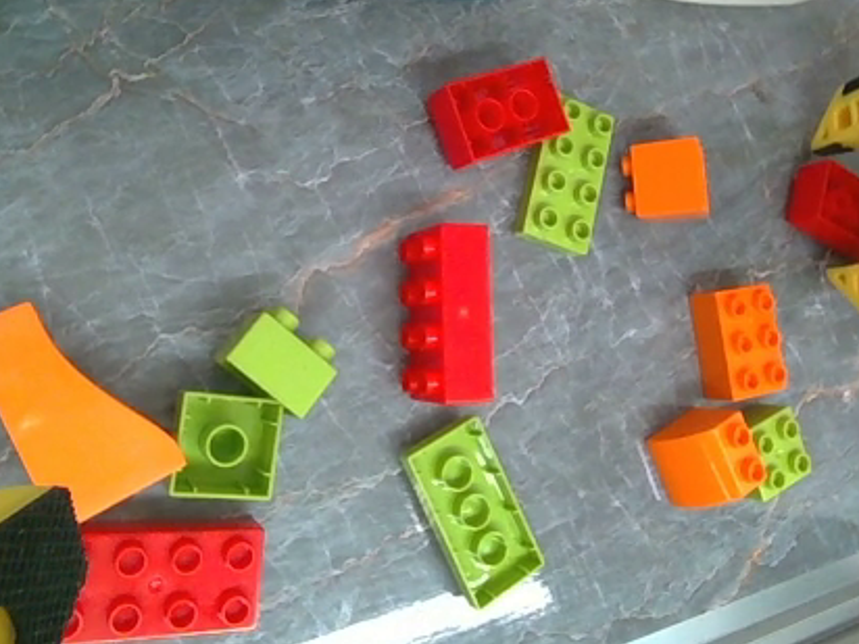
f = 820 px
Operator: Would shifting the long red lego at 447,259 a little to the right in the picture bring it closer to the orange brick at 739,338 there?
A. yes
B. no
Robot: A
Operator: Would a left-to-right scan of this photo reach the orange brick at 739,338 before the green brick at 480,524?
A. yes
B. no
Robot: B
